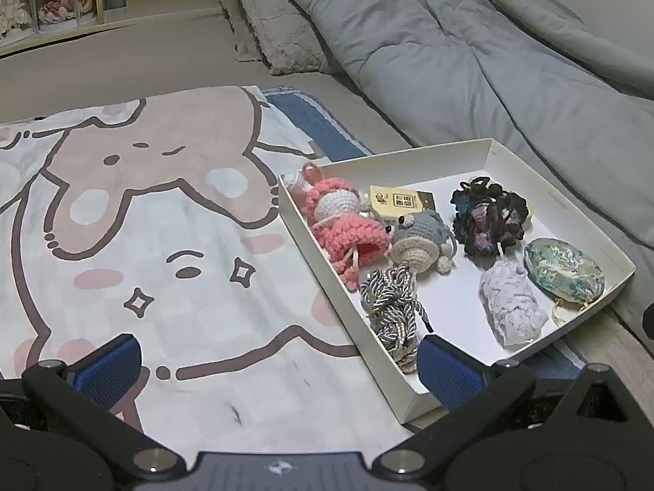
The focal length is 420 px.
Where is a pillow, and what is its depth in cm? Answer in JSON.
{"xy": [290, 45], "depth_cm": 80.3}
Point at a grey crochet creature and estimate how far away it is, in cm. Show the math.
Location: (424, 242)
Edges: (422, 271), (423, 210)
Apparent size = sqrt((423 - 422)**2 + (271 - 210)**2) = 61 px
Real size ~ 5.6 cm
Depth = focal length * real size / apparent size = 420 * 5.6 / 61 = 38.6 cm
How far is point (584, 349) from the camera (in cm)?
32.8
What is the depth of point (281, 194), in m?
0.430
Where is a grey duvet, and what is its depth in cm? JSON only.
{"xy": [449, 40], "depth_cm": 65.3}
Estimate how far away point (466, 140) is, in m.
0.542
